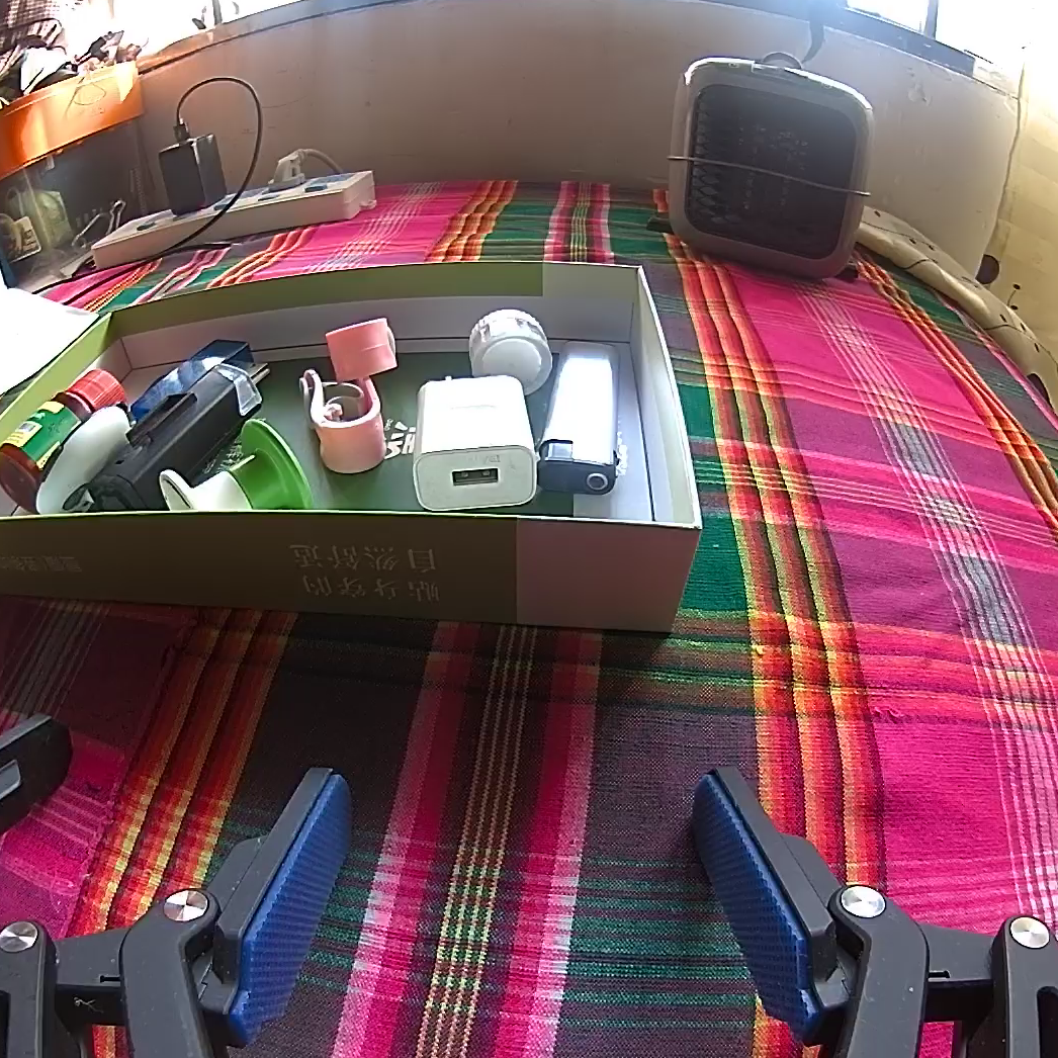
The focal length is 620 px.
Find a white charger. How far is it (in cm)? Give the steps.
Position in the image: (472, 433)
Opposite edges: (415, 447), (532, 439)
Span in the image = √((532 - 415)² + (447 - 439)²) = 117 px
Real span ≈ 3.1 cm
Depth = focal length × real span / span in the image = 620 × 3.1 / 117 = 16.4 cm
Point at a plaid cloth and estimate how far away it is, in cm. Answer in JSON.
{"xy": [928, 633], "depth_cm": 14.6}
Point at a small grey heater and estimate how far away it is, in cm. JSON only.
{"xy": [771, 141], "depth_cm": 24.9}
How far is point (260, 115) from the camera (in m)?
0.443
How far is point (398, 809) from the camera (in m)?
0.123
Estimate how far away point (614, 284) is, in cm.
21.2
